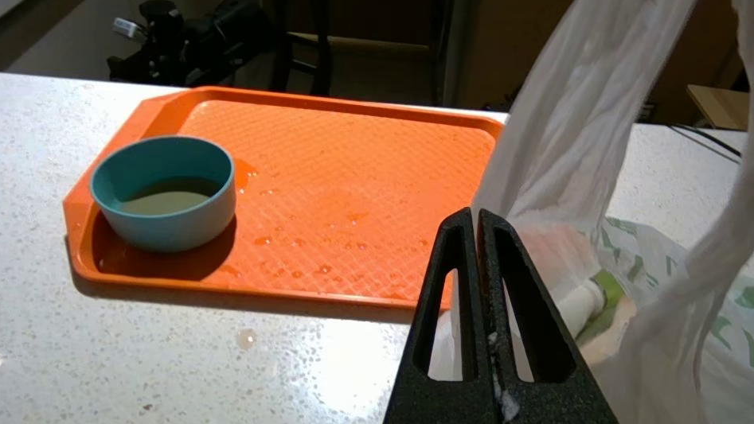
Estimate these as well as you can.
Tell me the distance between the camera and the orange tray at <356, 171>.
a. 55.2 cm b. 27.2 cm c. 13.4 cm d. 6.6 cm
a
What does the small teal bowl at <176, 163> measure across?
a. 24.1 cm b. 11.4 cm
b
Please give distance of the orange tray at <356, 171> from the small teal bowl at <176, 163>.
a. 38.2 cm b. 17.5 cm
b
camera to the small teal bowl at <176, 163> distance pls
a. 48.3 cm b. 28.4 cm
a
